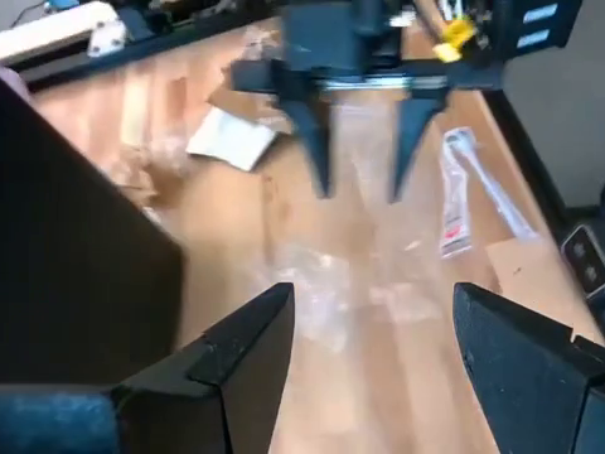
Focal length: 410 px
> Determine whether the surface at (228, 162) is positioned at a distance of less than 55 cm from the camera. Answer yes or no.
Yes
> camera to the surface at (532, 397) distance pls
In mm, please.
67 mm
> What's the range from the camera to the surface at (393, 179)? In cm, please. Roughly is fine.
28 cm
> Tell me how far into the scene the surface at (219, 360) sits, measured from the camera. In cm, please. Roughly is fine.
7 cm
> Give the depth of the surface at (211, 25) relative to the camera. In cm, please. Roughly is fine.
54 cm
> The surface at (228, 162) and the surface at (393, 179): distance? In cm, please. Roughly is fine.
21 cm
